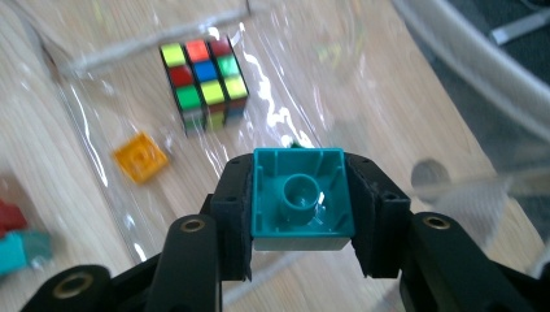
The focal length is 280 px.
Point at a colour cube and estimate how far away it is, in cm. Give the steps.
Location: (201, 64)
Opposite edges: (194, 40), (221, 126)
Size in the image = √((221 - 194)² + (126 - 40)²) = 90 px
Real size ≈ 7.3 cm
Distance from the camera = focal length · real size / size in the image = 280 · 7.3 / 90 = 22.7 cm
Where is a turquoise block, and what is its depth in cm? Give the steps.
Location: (25, 250)
Opposite edges: (23, 232), (26, 266)
Size in the image = √((26 - 23)² + (266 - 232)²) = 34 px
Real size ≈ 2.3 cm
Distance from the camera = focal length · real size / size in the image = 280 · 2.3 / 34 = 18.9 cm
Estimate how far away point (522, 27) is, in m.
1.29
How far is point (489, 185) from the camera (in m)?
0.32
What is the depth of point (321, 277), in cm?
25.7
